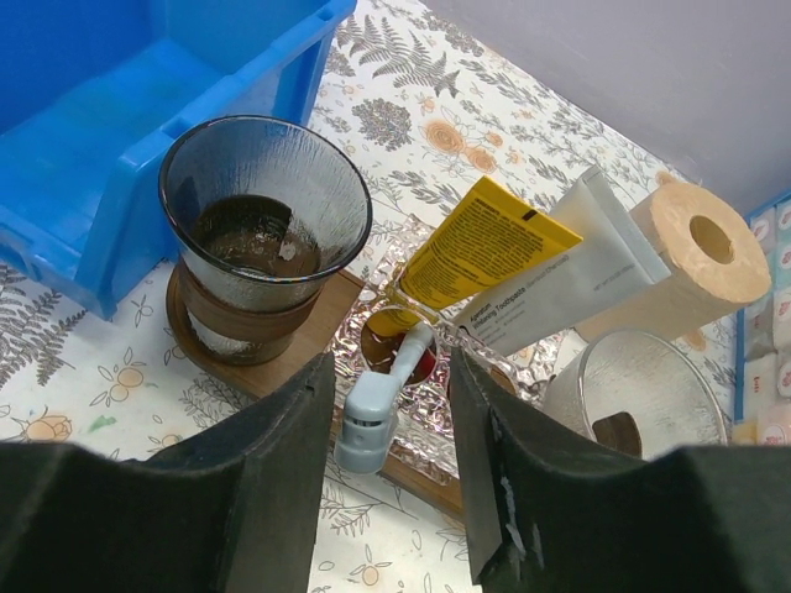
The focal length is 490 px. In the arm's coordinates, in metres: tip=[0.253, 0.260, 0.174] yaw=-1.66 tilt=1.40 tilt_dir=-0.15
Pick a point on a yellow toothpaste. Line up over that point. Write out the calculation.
Yellow toothpaste: at (492, 237)
Going straight down, the gripper lands at: (385, 371)
Error right in the image ≈ 0.041 m
Error up in the image ≈ 0.058 m
Image right, in the arm's axes = (cos(yaw), sin(yaw)) = (cos(-1.66), sin(-1.66)) = (-0.089, -0.996)
Image up, in the arm's axes = (-sin(yaw), cos(yaw)) = (0.996, -0.089)
Move = error right × image right + error up × image up = 0.041 × (-0.089, -0.996) + 0.058 × (0.996, -0.089) = (0.054, -0.046) m
Goal = tip + move = (0.253, 0.260) + (0.054, -0.046) = (0.307, 0.214) m
Length of the move = √(0.054² + (-0.046)²) = 0.071 m
Lined up to begin with (within 0.02 m)? 0.071 ≥ 0.02, so no
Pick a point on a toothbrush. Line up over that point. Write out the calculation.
Toothbrush: at (368, 423)
Going straight down, the gripper lands at: (385, 371)
Error right in the image ≈ -0.007 m
Error up in the image ≈ -0.020 m
Image right, in the arm's axes = (cos(yaw), sin(yaw)) = (cos(-1.66), sin(-1.66)) = (-0.089, -0.996)
Image up, in the arm's axes = (-sin(yaw), cos(yaw)) = (0.996, -0.089)
Move = error right × image right + error up × image up = -0.007 × (-0.089, -0.996) + (-0.020) × (0.996, -0.089) = (-0.019, 0.009) m
Goal = tip + move = (0.253, 0.260) + (-0.019, 0.009) = (0.234, 0.269) m
Length of the move = √((-0.019)² + 0.009²) = 0.021 m
Lined up to begin with (within 0.02 m)? 0.021 ≥ 0.02, so no
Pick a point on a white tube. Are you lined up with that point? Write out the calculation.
White tube: at (613, 264)
Going straight down, the gripper lands at: (385, 371)
Error right in the image ≈ 0.080 m
Error up in the image ≈ 0.043 m
Image right, in the arm's axes = (cos(yaw), sin(yaw)) = (cos(-1.66), sin(-1.66)) = (-0.089, -0.996)
Image up, in the arm's axes = (-sin(yaw), cos(yaw)) = (0.996, -0.089)
Move = error right × image right + error up × image up = 0.080 × (-0.089, -0.996) + 0.043 × (0.996, -0.089) = (0.036, -0.084) m
Goal = tip + move = (0.253, 0.260) + (0.036, -0.084) = (0.289, 0.176) m
Length of the move = √(0.036² + (-0.084)²) = 0.091 m
Lined up (within 0.02 m)? 0.091 ≥ 0.02, so no
